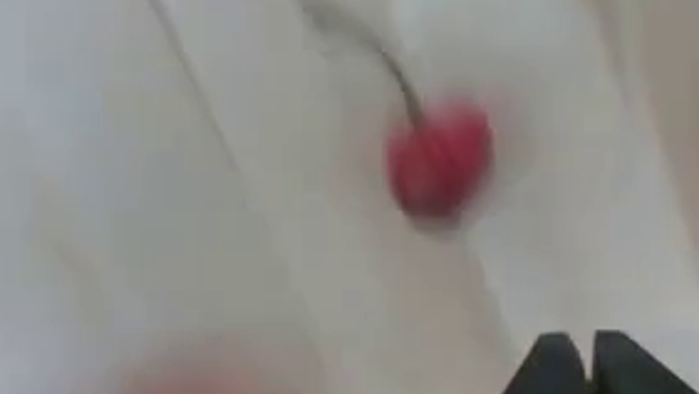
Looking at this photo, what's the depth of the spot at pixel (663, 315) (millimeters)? 170 millimeters
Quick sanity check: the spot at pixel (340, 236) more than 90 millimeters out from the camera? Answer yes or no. Yes
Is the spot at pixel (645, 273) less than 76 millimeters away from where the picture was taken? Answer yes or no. No
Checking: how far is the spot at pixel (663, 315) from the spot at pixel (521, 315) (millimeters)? 32 millimeters
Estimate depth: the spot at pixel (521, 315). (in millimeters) 178 millimeters
